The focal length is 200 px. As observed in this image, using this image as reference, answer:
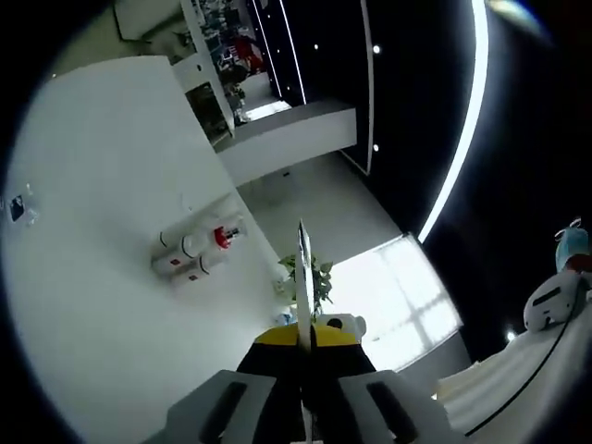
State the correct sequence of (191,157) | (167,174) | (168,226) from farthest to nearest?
(191,157)
(167,174)
(168,226)

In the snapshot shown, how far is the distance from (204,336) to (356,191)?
330.8 centimetres

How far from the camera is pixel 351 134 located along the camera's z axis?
273.6 centimetres

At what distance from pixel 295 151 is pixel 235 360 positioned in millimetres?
2791

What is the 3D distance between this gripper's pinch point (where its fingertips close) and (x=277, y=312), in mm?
912

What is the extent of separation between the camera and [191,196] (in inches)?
19.27

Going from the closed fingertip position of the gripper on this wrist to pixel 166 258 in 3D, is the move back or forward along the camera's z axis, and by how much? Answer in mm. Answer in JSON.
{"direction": "forward", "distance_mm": 122}

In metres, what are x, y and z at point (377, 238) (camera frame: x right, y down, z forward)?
(1.103, 0.061, 2.802)

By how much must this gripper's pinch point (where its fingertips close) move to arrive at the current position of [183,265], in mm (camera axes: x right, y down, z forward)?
(-198, 2, 153)

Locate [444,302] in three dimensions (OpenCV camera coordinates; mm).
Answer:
(2006, 986, 2149)

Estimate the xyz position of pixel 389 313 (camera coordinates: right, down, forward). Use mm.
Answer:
(1124, 1040, 2255)

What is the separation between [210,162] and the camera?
0.77m

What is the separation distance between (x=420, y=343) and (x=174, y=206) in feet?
9.39

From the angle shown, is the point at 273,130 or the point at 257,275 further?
the point at 273,130

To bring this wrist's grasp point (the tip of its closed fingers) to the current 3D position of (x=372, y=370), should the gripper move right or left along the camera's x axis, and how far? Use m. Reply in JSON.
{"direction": "right", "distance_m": 0.030}

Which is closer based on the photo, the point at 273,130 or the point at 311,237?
the point at 273,130

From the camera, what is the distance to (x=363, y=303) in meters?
2.38

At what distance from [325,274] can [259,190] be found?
9.002 feet

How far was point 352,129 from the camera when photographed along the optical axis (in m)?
2.65

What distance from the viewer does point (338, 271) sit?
267.1 cm

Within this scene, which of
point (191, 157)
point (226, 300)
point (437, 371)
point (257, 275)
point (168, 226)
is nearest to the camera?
point (168, 226)

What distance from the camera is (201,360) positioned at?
0.844ft

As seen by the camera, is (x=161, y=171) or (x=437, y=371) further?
(x=437, y=371)

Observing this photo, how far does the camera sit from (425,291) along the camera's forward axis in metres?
2.29

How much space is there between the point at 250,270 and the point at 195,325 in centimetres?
51.8

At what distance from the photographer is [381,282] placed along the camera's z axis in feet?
8.16

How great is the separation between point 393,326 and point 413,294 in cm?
53.6
